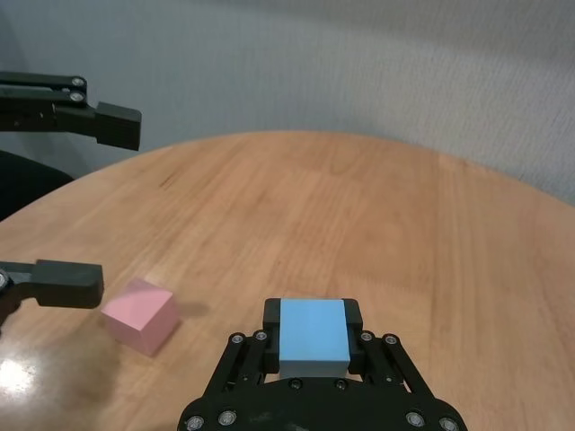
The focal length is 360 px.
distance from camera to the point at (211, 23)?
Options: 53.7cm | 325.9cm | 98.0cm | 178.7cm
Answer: 53.7cm
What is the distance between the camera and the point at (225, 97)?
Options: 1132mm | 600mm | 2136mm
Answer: 600mm
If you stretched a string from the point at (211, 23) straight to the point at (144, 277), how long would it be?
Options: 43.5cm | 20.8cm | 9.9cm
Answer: 43.5cm
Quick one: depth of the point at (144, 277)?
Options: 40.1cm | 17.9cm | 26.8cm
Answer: 26.8cm
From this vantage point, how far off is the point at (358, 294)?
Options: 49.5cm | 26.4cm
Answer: 26.4cm
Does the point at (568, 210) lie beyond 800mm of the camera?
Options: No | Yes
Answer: No
